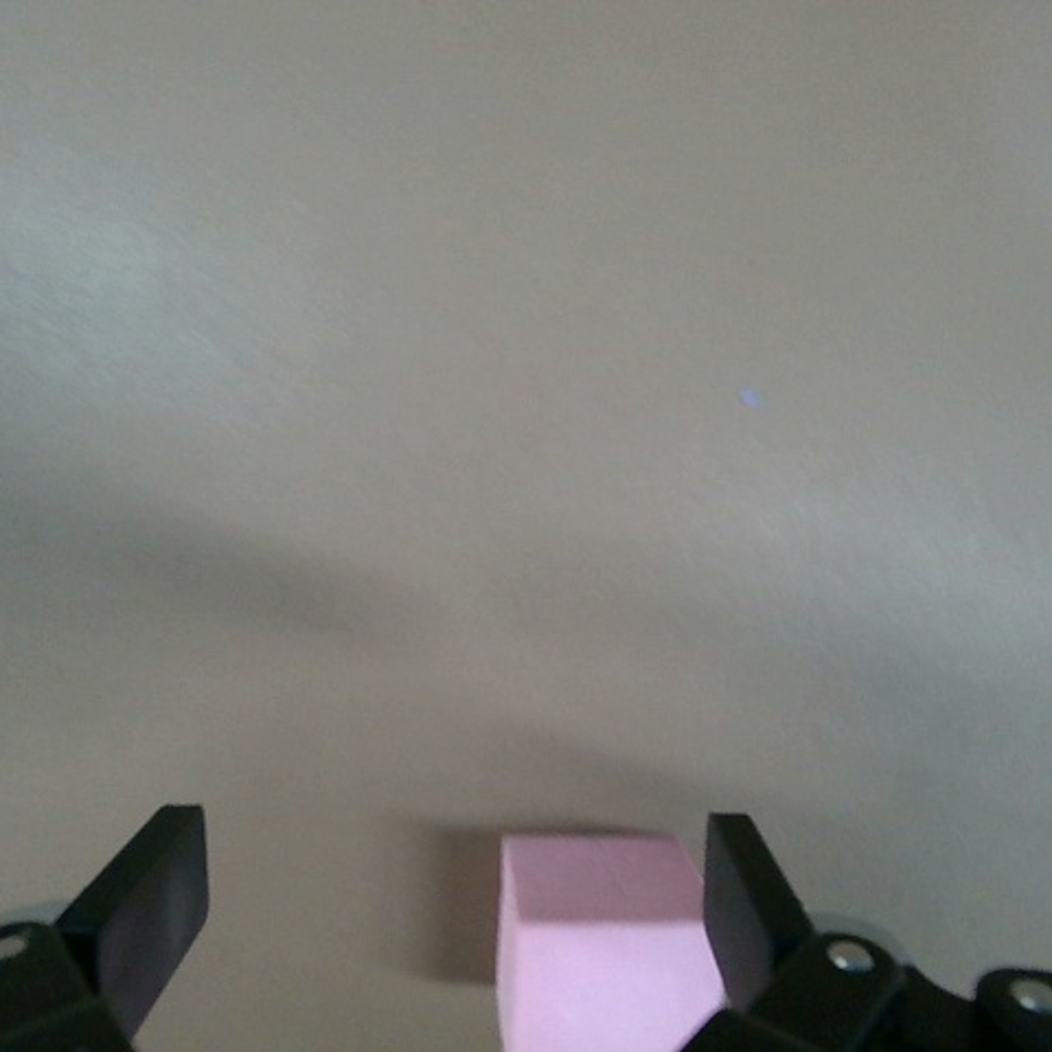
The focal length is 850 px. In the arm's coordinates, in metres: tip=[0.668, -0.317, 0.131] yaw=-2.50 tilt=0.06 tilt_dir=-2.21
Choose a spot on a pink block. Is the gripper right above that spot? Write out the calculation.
Pink block: at (608, 969)
Where the gripper would land: (459, 685)
Gap right in the picture ~ 0.042 m
Gap up in the picture ~ -0.074 m
Picture right, in the arm's axes = (cos(yaw), sin(yaw)) = (cos(-2.50), sin(-2.50)) = (-0.801, -0.598)
Picture up, in the arm's axes = (-sin(yaw), cos(yaw)) = (0.598, -0.801)
Move = gap right * picture right + gap up * picture up = 0.042 * (-0.801, -0.598) + (-0.074) * (0.598, -0.801) = (-0.078, 0.034) m
Target = tip + move = (0.668, -0.317) + (-0.078, 0.034) = (0.590, -0.283) m
Length of the move = sqrt((-0.078)**2 + 0.034**2) = 0.085 m
Lined up (within 0.02 m)? 0.085 >= 0.02, so no
